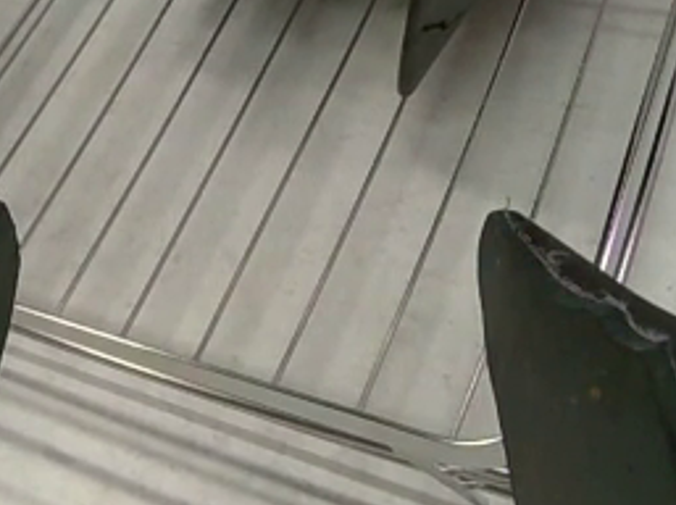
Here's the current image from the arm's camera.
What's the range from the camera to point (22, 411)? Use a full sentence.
The camera is separated from point (22, 411) by 379 mm.
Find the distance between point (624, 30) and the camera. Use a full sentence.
The depth of point (624, 30) is 399 mm.
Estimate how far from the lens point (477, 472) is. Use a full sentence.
Point (477, 472) appears at a camera distance of 323 mm.
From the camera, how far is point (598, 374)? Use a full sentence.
The range from the camera to point (598, 374) is 100 mm.
